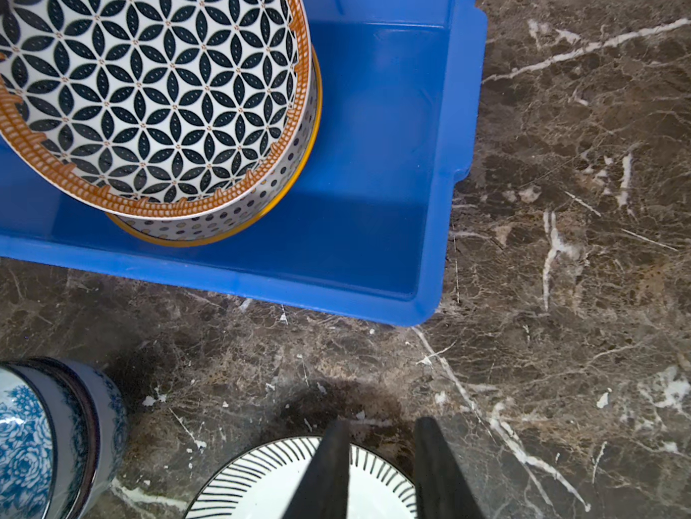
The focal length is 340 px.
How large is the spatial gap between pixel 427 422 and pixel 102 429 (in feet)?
0.804

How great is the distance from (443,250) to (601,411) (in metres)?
0.175

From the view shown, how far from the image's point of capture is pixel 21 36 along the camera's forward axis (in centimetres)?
22.4

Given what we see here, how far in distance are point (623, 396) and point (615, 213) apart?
12.3 cm

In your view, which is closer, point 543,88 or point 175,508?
point 543,88

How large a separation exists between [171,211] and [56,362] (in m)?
0.124

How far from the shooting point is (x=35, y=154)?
237 millimetres

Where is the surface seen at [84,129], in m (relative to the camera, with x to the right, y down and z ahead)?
(-0.171, -0.081, 0.242)

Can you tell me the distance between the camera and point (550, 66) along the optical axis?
25.4 centimetres

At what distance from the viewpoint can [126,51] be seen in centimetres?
23.2

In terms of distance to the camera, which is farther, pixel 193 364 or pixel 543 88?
pixel 193 364

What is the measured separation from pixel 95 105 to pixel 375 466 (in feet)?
0.948

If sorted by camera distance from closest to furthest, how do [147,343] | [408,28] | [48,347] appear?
[408,28], [147,343], [48,347]

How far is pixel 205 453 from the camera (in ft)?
0.949

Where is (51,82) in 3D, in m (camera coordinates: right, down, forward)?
(-0.184, -0.106, 0.233)

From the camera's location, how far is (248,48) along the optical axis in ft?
0.768

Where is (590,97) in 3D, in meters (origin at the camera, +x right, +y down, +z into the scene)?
(0.195, -0.120, 0.245)

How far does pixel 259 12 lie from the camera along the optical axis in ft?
0.749

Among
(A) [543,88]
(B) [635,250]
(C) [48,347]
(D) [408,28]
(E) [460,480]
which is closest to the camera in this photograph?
(E) [460,480]

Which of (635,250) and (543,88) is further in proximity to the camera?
(543,88)

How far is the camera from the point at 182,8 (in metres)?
0.226

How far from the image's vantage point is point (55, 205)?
32.9 centimetres

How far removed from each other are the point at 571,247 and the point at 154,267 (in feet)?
0.910
